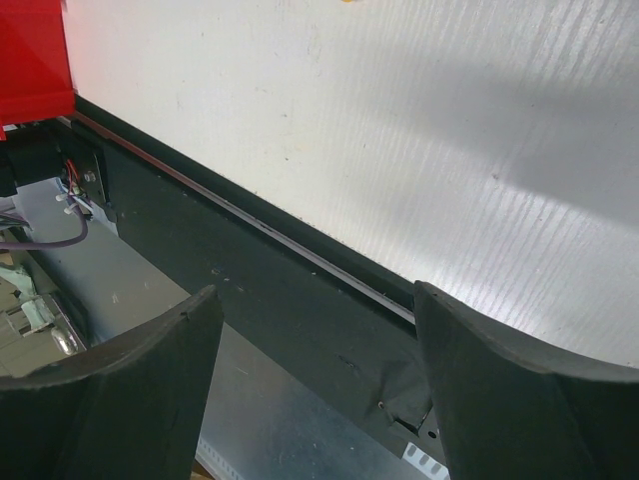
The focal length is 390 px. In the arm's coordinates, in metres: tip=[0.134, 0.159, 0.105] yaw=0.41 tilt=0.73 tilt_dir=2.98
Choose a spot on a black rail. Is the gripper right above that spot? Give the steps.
Black rail: pixel (300, 290)
Going straight down, the gripper lands at: (424, 207)
Gap right in the image ~ -0.093 m
Gap up in the image ~ -0.095 m
Image right, in the arm's axes = (cos(yaw), sin(yaw)) = (cos(0.41), sin(0.41)) = (0.917, 0.399)
Image up, in the arm's axes = (-sin(yaw), cos(yaw)) = (-0.399, 0.917)
Move = gap right * image right + gap up * image up = -0.093 * (0.917, 0.399) + (-0.095) * (-0.399, 0.917) = (-0.047, -0.124) m
Goal = tip + move = (0.134, 0.159) + (-0.047, -0.124) = (0.087, 0.035) m
Length of the move = sqrt((-0.047)**2 + (-0.124)**2) = 0.133 m
Lined up (within 0.02 m)? 0.133 >= 0.02, so no
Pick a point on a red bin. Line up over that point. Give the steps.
Red bin: pixel (30, 60)
Going straight down, the gripper lands at: (424, 207)
Gap right in the image ~ -0.390 m
Gap up in the image ~ 0.064 m
Image right, in the arm's axes = (cos(yaw), sin(yaw)) = (cos(0.41), sin(0.41)) = (0.917, 0.399)
Image up, in the arm's axes = (-sin(yaw), cos(yaw)) = (-0.399, 0.917)
Move = gap right * image right + gap up * image up = -0.390 * (0.917, 0.399) + 0.064 * (-0.399, 0.917) = (-0.383, -0.097) m
Goal = tip + move = (0.134, 0.159) + (-0.383, -0.097) = (-0.249, 0.062) m
Length of the move = sqrt((-0.383)**2 + (-0.097)**2) = 0.395 m
Already lined up (within 0.02 m)? 0.395 >= 0.02, so no
